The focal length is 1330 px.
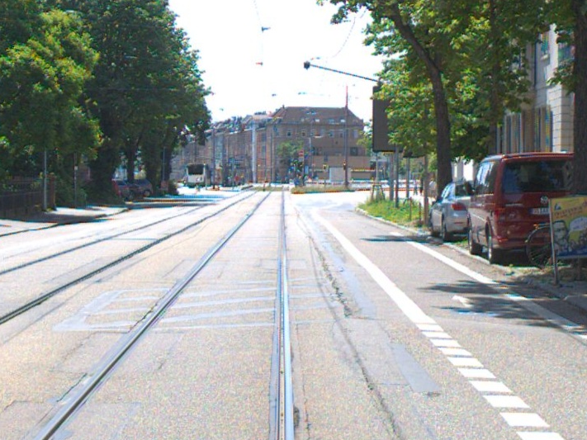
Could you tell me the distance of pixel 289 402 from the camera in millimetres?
9583

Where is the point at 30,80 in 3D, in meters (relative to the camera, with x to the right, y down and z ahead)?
(-10.63, -5.39, 54.01)

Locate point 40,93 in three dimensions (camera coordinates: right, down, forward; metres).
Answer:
(-9.99, -4.74, 52.63)

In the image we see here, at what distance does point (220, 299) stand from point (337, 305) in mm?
1603

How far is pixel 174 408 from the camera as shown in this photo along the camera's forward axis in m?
9.09

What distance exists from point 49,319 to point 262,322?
7.68 feet

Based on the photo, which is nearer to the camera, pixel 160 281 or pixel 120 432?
pixel 120 432

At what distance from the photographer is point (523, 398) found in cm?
950

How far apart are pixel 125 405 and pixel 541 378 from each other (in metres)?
3.52

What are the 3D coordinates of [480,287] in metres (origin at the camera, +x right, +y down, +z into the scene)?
(2.90, 0.99, 20.70)

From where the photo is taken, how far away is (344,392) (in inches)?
385

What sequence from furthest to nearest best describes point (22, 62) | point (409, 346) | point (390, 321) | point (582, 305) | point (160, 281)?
1. point (22, 62)
2. point (160, 281)
3. point (582, 305)
4. point (390, 321)
5. point (409, 346)

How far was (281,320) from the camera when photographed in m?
14.8

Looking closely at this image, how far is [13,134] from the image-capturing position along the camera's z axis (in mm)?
53811

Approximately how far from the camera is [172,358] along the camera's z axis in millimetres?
11408

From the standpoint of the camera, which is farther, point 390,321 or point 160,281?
point 160,281

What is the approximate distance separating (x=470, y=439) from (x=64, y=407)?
2.79m

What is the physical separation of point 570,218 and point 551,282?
114 cm

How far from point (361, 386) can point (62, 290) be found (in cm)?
916

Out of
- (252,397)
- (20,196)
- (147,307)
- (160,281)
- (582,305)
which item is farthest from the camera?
(20,196)

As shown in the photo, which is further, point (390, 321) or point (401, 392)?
point (390, 321)

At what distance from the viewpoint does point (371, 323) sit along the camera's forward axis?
1463cm

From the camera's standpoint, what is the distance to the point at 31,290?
18.4 metres
